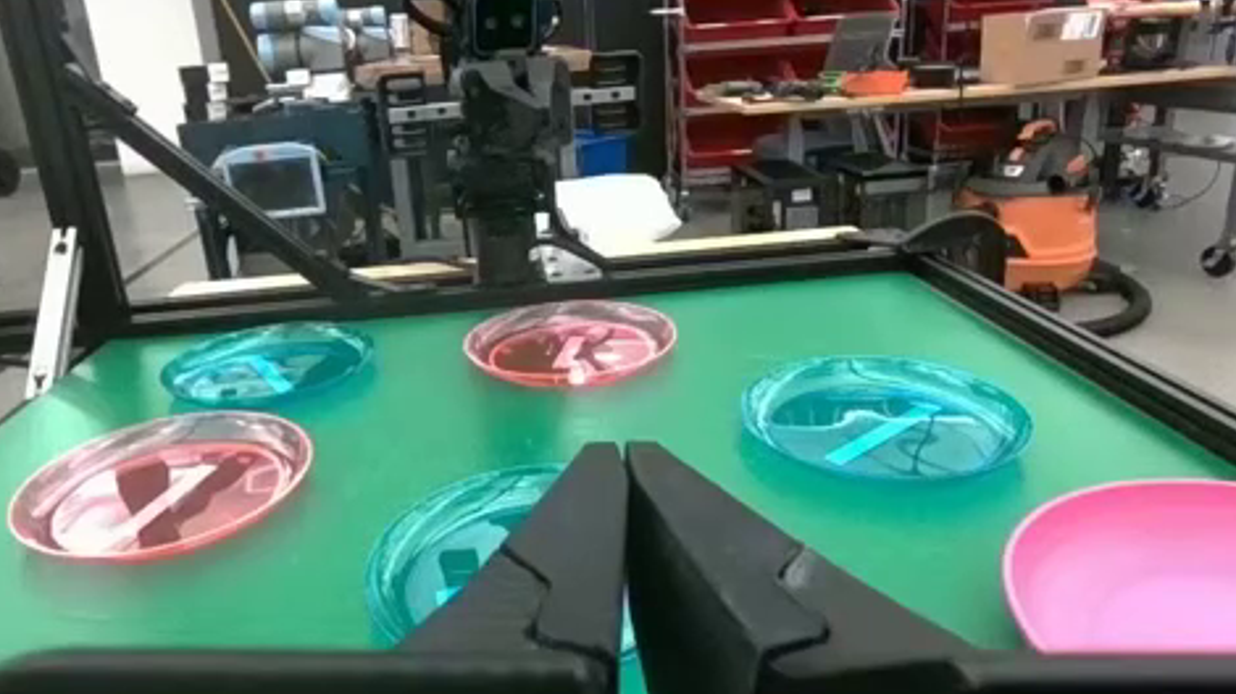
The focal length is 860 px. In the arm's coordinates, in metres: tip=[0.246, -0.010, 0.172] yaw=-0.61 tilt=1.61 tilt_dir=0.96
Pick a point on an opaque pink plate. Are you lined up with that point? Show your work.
Opaque pink plate: at (1153, 563)
Going straight down, the gripper lands: below the picture
Offset right in the picture ≈ 0.233 m
Offset up in the picture ≈ 0.207 m
Picture right, in the arm's axes = (cos(yaw), sin(yaw)) = (cos(-0.61), sin(-0.61)) = (0.820, -0.573)
Picture up, in the arm's axes = (-sin(yaw), cos(yaw)) = (0.573, 0.820)
Move = offset right · picture right + offset up · picture up = 0.233 · (0.820, -0.573) + 0.207 · (0.573, 0.820) = (0.310, 0.036) m
Target = tip + move = (0.246, -0.010) + (0.310, 0.036) = (0.556, 0.026) m
Length of the move = √(0.310² + 0.036²) = 0.312 m
Lined up (within 0.02 m)? 0.312 ≥ 0.02, so no
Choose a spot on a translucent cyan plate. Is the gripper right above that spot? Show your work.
Translucent cyan plate: at (874, 416)
Going straight down, the gripper lands: below the picture
Offset right in the picture ≈ 0.176 m
Offset up in the picture ≈ 0.368 m
Picture right, in the arm's axes = (cos(yaw), sin(yaw)) = (cos(-0.61), sin(-0.61)) = (0.820, -0.573)
Picture up, in the arm's axes = (-sin(yaw), cos(yaw)) = (0.573, 0.820)
Move = offset right · picture right + offset up · picture up = 0.176 · (0.820, -0.573) + 0.368 · (0.573, 0.820) = (0.355, 0.201) m
Target = tip + move = (0.246, -0.010) + (0.355, 0.201) = (0.601, 0.191) m
Length of the move = √(0.355² + 0.201²) = 0.408 m
Lined up (within 0.02 m)? 0.408 ≥ 0.02, so no
